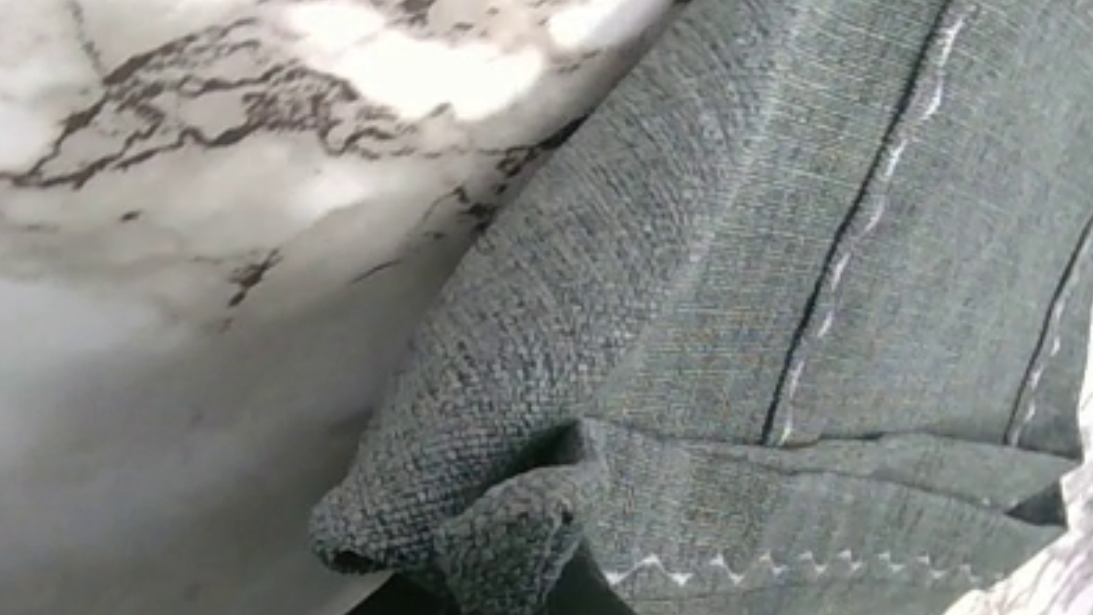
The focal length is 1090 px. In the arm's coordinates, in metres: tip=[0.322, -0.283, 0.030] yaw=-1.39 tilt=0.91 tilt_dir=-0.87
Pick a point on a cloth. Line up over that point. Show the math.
Cloth: pixel (757, 357)
Spot straight below the gripper: (446, 487)
Error right in the picture ≈ 0.073 m
Error up in the picture ≈ -0.004 m
Picture right, in the arm's axes = (cos(yaw), sin(yaw)) = (cos(-1.39), sin(-1.39)) = (0.180, -0.984)
Picture up, in the arm's axes = (-sin(yaw), cos(yaw)) = (0.984, 0.180)
Move = error right · picture right + error up · picture up = 0.073 · (0.180, -0.984) + (-0.004) · (0.984, 0.180) = (0.009, -0.073) m
Target = tip + move = (0.322, -0.283) + (0.009, -0.073) = (0.331, -0.356) m
Distance to move = √(0.009² + (-0.073)²) = 0.074 m
Lined up before the move (within 0.02 m)? 0.074 ≥ 0.02, so no
